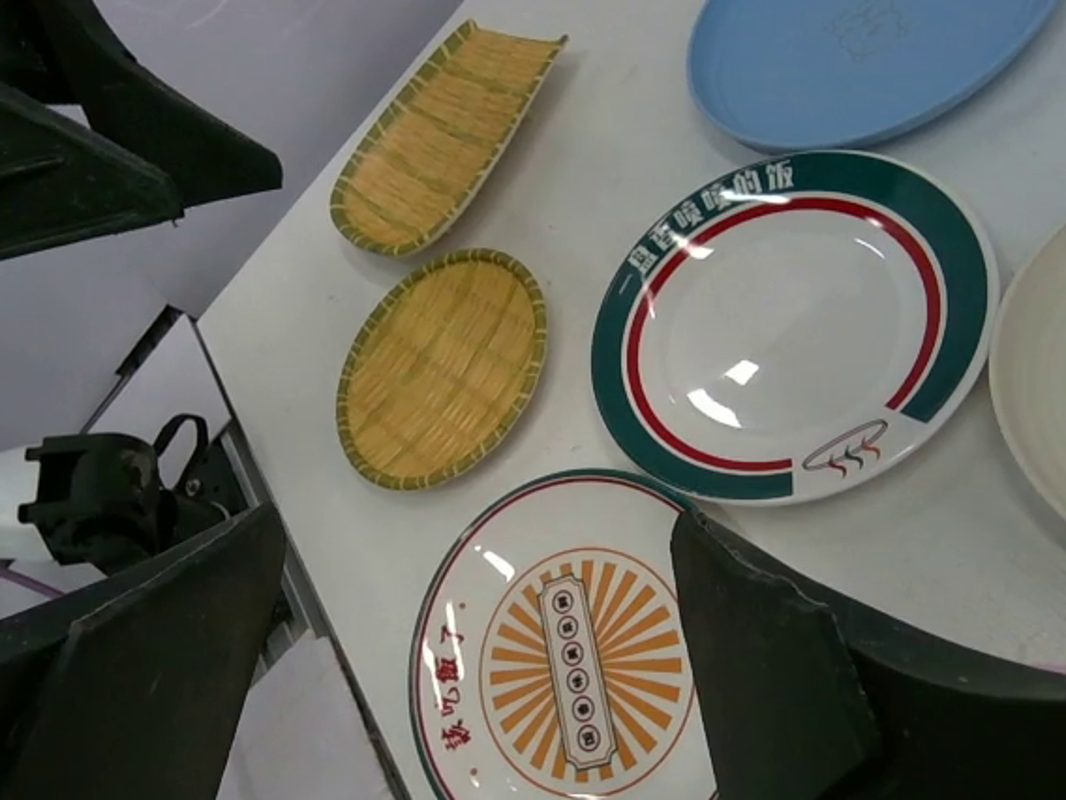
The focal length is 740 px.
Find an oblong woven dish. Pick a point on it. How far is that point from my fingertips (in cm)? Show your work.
Where the fingertips would meet: pixel (476, 525), depth ≈ 14.9 cm
Oblong woven dish: pixel (441, 132), depth ≈ 61.0 cm
Ahead = object depth - fingertip depth = 61.0 - 14.9 = 46.1 cm
Right of the fingertips ≈ -4.8 cm
Down from the fingertips ≈ -27.5 cm
Distance = √(ahead² + right² + down²) = √(46.1² + (-4.8)² + (-27.5)²) = 53.9 cm
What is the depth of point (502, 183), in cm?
55.9
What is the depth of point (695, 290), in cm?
42.6
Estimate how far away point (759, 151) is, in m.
0.43
